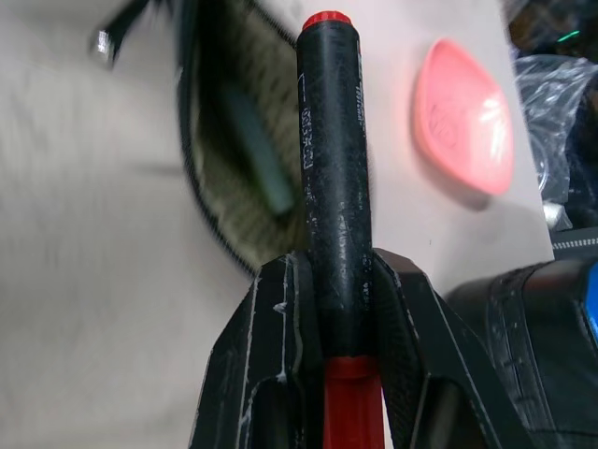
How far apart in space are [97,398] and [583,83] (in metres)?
0.878

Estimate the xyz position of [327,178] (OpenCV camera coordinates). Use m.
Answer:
(0.008, -0.012, 0.093)

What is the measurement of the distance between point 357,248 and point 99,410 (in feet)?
0.513

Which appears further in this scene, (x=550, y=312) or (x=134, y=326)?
(x=550, y=312)

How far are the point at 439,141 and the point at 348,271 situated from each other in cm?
30.1

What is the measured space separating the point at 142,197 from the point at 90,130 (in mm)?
43

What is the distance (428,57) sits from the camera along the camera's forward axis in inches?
13.23

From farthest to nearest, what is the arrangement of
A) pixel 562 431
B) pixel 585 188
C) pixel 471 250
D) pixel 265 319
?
1. pixel 585 188
2. pixel 471 250
3. pixel 562 431
4. pixel 265 319

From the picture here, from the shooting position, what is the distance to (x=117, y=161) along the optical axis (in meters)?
0.195

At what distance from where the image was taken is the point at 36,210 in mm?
172

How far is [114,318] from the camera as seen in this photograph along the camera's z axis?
0.594 ft

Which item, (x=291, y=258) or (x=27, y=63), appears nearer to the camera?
(x=291, y=258)

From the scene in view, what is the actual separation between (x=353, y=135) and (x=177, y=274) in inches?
5.60

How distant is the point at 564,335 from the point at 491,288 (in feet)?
0.208

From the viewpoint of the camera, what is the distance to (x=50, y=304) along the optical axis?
16.8 centimetres

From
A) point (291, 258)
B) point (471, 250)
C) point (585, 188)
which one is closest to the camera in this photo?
point (291, 258)

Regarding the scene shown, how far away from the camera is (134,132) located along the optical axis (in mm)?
202

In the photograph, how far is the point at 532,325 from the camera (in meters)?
0.237

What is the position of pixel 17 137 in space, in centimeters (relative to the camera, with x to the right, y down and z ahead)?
(-13.2, -4.2, 17.2)

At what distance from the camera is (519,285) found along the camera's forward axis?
10.41 inches

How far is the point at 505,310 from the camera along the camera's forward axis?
25.4cm

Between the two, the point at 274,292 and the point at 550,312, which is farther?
the point at 550,312

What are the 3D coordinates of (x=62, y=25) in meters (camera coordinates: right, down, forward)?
(-0.122, -0.105, 0.191)
